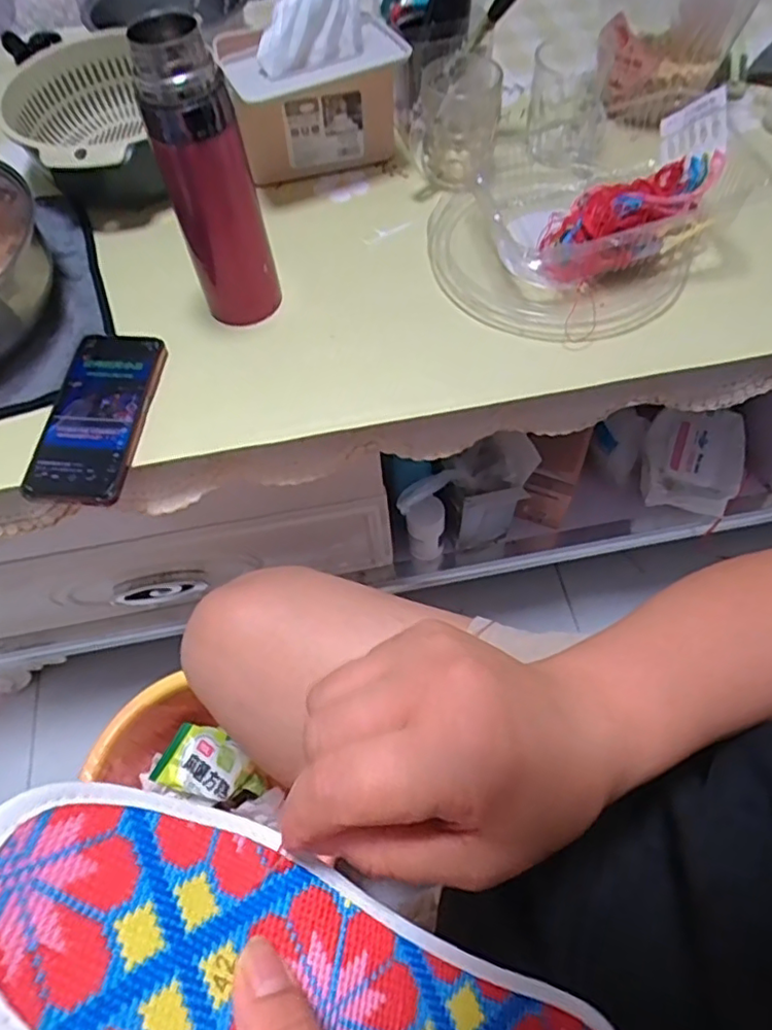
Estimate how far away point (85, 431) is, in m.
0.499
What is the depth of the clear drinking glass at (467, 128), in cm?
61.9
